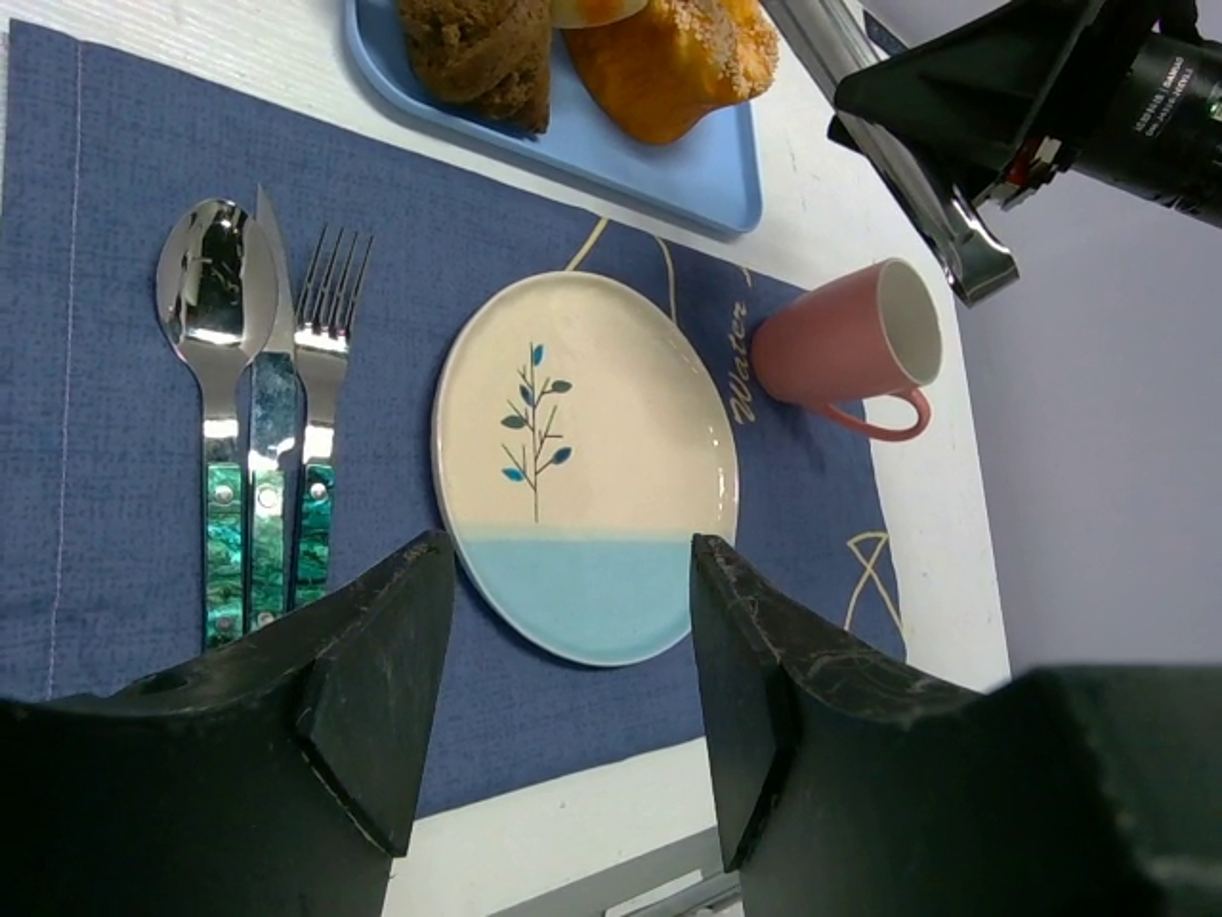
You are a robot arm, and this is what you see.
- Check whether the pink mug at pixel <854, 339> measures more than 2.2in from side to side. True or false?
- true
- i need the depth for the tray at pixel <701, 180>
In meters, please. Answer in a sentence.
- The camera sees the tray at pixel <701, 180> at a depth of 0.512m.
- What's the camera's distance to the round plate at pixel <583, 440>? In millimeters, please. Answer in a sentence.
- Relative to the camera, the round plate at pixel <583, 440> sits at a depth of 397mm.
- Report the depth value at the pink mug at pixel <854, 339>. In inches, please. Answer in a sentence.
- The pink mug at pixel <854, 339> is at a depth of 17.8in.
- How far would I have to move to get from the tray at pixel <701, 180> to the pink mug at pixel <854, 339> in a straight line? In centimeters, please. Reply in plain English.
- Straight-line distance, the tray at pixel <701, 180> to the pink mug at pixel <854, 339>: 15.8cm.
